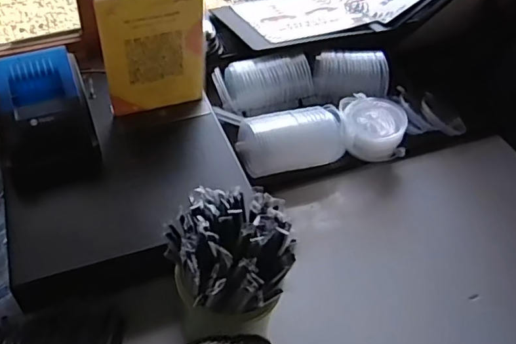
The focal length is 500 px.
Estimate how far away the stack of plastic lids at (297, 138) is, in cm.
81.1
